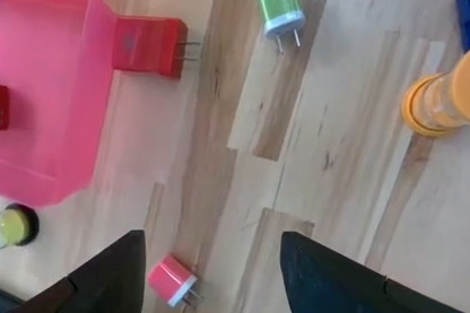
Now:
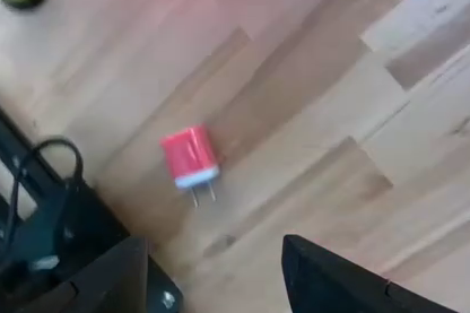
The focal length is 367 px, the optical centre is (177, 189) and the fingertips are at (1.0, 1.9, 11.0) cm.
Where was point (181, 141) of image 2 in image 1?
[159, 273]
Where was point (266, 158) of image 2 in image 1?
[222, 250]
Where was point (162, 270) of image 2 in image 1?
out of view
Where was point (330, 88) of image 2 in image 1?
[231, 185]
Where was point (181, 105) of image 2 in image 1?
[149, 247]
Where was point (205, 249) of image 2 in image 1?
out of view
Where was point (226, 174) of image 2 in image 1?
[204, 276]
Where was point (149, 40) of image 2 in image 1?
[108, 219]
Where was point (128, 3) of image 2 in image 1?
[85, 206]
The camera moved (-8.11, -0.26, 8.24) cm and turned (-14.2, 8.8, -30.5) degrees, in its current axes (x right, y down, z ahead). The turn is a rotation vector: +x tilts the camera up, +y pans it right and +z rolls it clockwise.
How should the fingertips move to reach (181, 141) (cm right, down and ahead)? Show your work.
In image 1: (159, 273)
Lens distortion: small
With the camera's turn undone = (159, 273) rotated by (14.2, -8.8, 30.5) degrees = (88, 150)
Disparity in x = 88 - 181 = -93 px
Pixels from centre = 88 - 177 = -89 px
Depth = (focal length × move right - pixels from centre × move ahead) / disparity = (367 × (-8.11) - (-89) × 8.24) / (-93) = (-2976.37 - (-733.36)) / (-93) = -2243.01 / (-93) = 24.1 cm
Right of the camera = (x - centre x) × depth / focal length = (181 - 177) × 24.1 / 367 = 0.3 cm
Down from the camera = (y - centre y) × depth / focal length = (141 - 189) × 24.1 / 367 = -3.2 cm
From the fingertips = (right, down, depth) - fingertips = (0.3, -3.2, 24.1) - (1.0, 1.9, 11.0) = (-0.7, -5.1, 13.1) cm
Would the fingertips close on that exact spot? no
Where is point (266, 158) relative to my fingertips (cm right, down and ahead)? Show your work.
In image 1: (222, 250)
Lens distortion: small
With the camera's turn undone = (222, 250) rotated by (14.2, -8.8, 30.5) degrees = (155, 162)
Disparity in x = 155 - 266 = -111 px
Pixels from centre = 155 - 177 = -22 px
Depth = (focal length × move right - pixels from centre × move ahead) / disparity = (367 × (-8.11) - (-22) × 8.24) / (-111) = (-2976.37 - (-181.28)) / (-111) = -2795.09 / (-111) = 25.2 cm
Right of the camera = (x - centre x) × depth / focal length = (266 - 177) × 25.2 / 367 = 6.1 cm
Down from the camera = (y - centre y) × depth / focal length = (158 - 189) × 25.2 / 367 = -2.1 cm
From the fingertips = (right, down, depth) - fingertips = (6.1, -2.1, 25.2) - (1.0, 1.9, 11.0) = (5.1, -4.0, 14.2) cm
Would the fingertips close on that exact spot? no
